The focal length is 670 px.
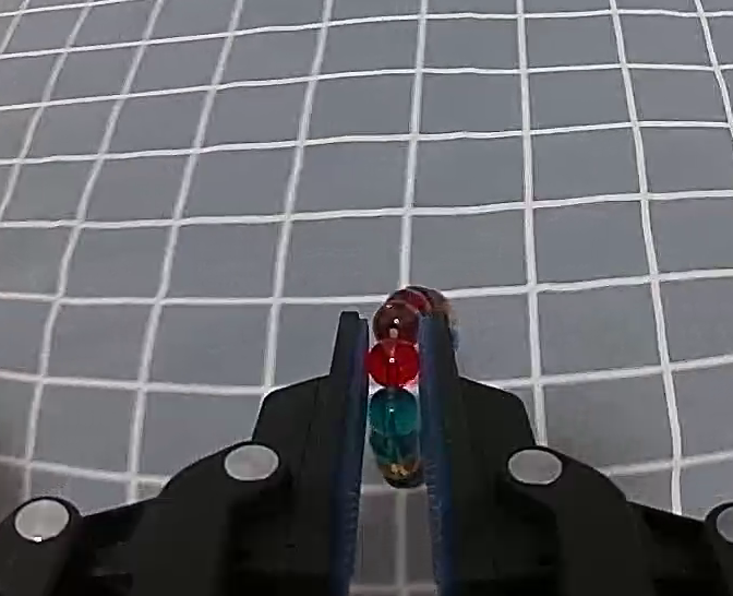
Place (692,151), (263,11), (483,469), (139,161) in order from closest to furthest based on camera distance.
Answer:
(483,469) < (692,151) < (139,161) < (263,11)

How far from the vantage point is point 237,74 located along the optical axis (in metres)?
0.313

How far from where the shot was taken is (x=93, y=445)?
0.250 m

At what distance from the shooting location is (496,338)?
250 mm

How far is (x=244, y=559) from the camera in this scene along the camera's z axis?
0.068 metres

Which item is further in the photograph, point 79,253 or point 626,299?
point 79,253

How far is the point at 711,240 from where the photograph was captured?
0.252 m

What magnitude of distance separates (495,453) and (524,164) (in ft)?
0.705

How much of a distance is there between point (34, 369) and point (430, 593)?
7.17 inches

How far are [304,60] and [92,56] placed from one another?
124 millimetres

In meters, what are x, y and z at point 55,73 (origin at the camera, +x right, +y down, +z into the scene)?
(-0.174, -0.116, 0.328)

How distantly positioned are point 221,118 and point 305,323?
0.365 feet

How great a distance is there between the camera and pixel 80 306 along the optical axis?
27.3cm

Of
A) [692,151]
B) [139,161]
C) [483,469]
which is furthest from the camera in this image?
[139,161]

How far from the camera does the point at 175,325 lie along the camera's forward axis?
0.266 meters

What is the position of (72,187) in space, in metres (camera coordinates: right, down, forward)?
(-0.141, -0.048, 0.297)

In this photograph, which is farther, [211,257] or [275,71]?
[275,71]

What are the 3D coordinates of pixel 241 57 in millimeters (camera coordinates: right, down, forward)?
(-64, -118, 317)

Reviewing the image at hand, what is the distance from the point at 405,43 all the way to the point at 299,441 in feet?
0.874

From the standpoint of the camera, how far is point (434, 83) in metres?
0.298

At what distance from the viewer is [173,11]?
335 millimetres

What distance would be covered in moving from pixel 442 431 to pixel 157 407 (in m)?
0.194

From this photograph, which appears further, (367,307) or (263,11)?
(263,11)
